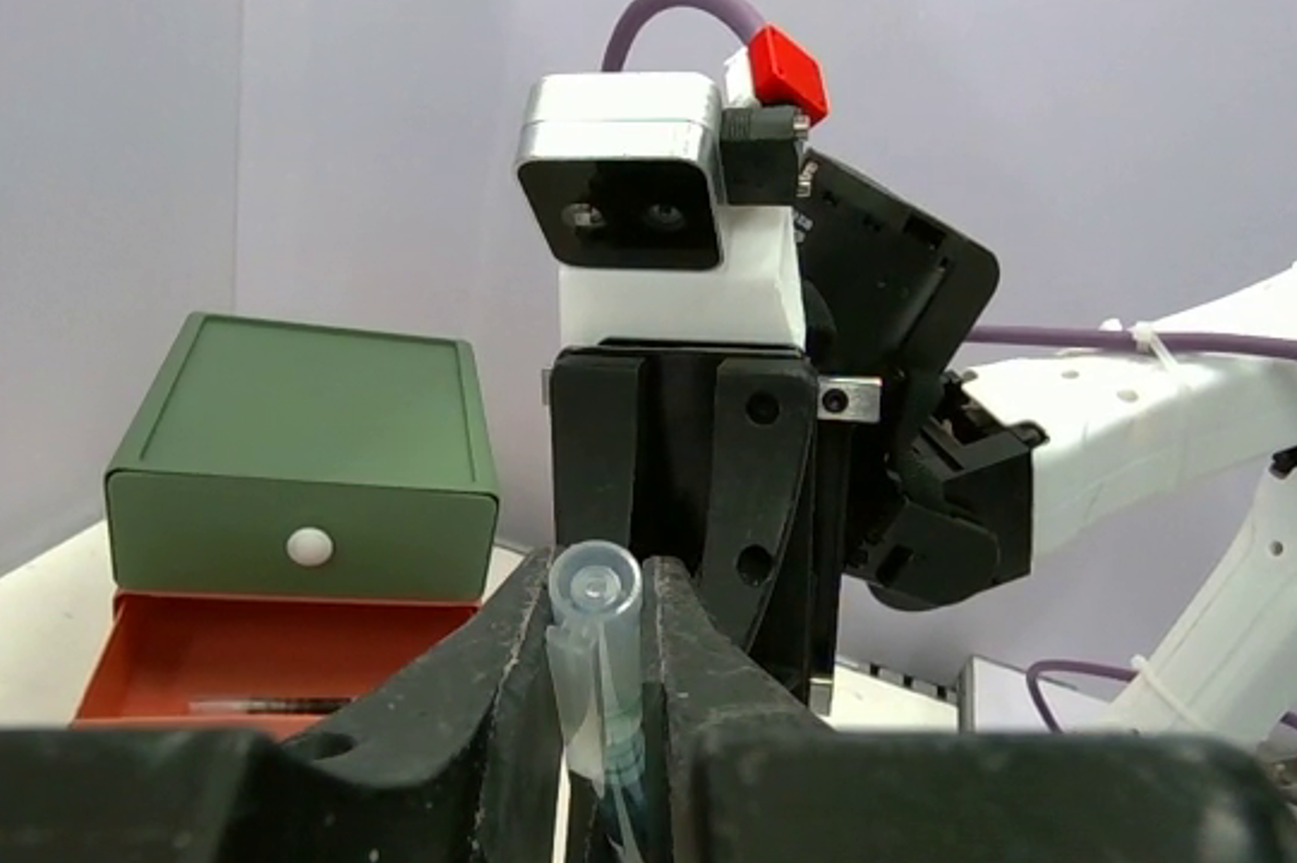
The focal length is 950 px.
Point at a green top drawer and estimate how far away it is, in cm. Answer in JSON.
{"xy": [300, 461], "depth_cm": 46.7}
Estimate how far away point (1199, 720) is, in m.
0.456
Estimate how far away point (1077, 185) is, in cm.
65.6
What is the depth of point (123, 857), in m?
0.032
